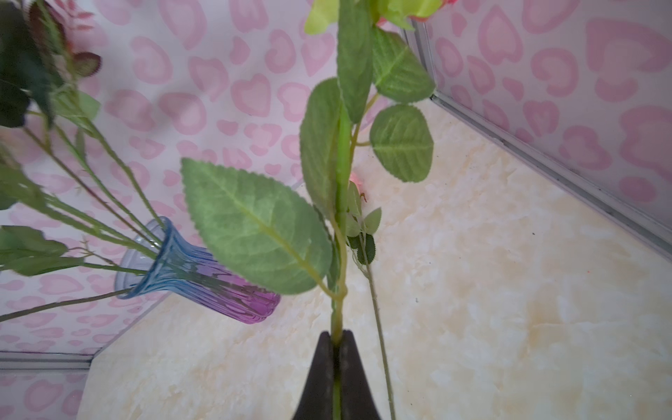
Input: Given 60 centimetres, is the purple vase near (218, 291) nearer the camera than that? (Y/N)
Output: Y
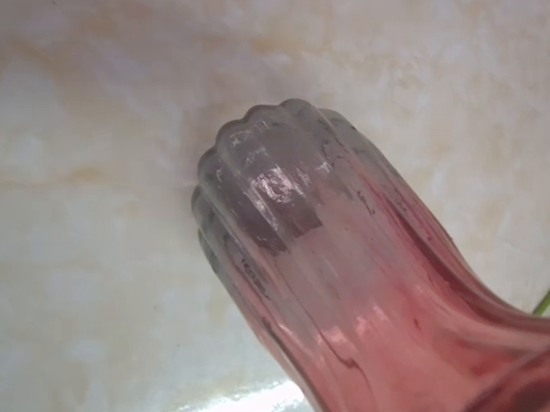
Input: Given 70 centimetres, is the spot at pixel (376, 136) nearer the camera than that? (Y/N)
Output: Y
